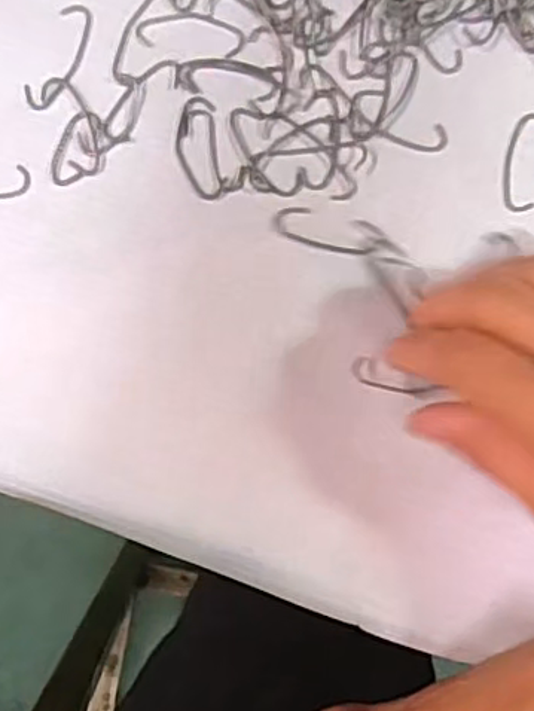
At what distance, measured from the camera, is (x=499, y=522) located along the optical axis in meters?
0.310

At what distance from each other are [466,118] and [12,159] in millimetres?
166

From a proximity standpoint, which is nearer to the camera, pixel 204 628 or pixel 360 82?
pixel 360 82

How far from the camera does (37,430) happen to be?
1.020 feet

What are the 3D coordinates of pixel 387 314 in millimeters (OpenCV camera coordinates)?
(44, -15, 314)

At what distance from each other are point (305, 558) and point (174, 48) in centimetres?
19.1

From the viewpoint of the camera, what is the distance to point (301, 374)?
31.2 cm

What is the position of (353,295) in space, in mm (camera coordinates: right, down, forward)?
(31, -22, 314)

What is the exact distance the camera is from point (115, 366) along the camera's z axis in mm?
314

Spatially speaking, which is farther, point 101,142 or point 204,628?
point 204,628

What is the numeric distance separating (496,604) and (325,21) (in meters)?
0.221

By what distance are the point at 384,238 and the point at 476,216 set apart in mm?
35

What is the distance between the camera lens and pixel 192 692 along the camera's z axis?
1.462 ft

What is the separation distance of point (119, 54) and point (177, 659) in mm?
310

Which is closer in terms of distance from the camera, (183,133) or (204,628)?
(183,133)

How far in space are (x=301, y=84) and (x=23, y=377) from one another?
0.147 m

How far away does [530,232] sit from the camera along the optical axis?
318 mm

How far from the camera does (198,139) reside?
0.318m

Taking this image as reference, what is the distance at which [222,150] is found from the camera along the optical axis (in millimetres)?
317

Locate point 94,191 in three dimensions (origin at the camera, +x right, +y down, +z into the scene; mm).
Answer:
(-63, -60, 318)

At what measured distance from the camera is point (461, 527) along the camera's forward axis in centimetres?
31.0
